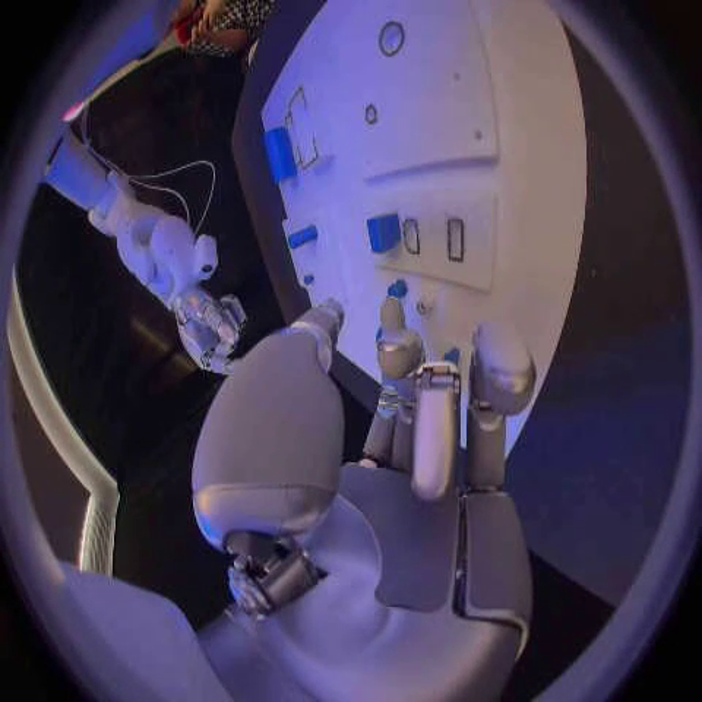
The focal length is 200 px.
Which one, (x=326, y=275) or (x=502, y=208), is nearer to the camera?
(x=502, y=208)

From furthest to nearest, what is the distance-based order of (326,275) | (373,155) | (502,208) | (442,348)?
(326,275) > (442,348) > (373,155) > (502,208)

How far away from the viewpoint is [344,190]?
17.9 cm

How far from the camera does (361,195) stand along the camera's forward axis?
0.542 feet

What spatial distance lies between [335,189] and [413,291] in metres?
0.123

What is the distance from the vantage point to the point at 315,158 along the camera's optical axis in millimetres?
162

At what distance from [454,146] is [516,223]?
0.171ft

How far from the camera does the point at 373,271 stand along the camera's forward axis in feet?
0.678

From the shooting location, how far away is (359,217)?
0.182m

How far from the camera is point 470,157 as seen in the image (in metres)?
0.082

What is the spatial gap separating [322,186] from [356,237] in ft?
0.230

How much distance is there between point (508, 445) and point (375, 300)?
19.8 cm

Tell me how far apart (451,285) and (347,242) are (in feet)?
0.416

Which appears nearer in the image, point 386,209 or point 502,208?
point 502,208

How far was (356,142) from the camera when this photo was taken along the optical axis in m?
0.137

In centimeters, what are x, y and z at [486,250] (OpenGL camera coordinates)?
(8.4, 5.1, -10.3)

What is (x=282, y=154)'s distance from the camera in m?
0.197

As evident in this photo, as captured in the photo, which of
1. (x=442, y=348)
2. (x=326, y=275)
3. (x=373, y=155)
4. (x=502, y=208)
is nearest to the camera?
(x=502, y=208)

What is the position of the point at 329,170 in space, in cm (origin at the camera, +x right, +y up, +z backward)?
(-2.6, 15.7, -18.0)

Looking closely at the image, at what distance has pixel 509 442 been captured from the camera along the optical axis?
0.153 m

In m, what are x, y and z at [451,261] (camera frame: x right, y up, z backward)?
(0.069, 0.051, -0.126)

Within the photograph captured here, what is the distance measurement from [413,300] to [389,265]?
3.5cm

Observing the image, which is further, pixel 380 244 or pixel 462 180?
pixel 380 244
